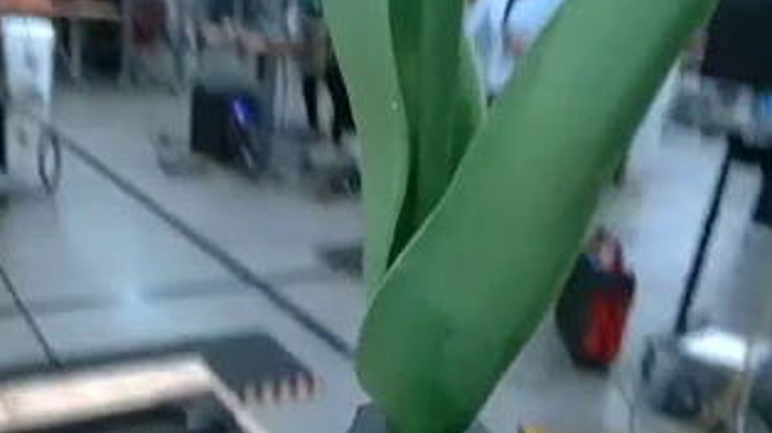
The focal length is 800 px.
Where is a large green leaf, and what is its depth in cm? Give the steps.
Pixel: (470, 281)
Edges: (509, 86), (621, 158)
Span in pixels = sqrt((621 - 509)^2 + (158 - 86)^2) = 133 px
Actual span: about 1.4 cm
Depth = focal length * actual span / span in pixels = 800 * 1.4 / 133 = 8.4 cm
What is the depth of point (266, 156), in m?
5.51
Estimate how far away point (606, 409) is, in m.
2.88
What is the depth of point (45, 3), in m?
5.40
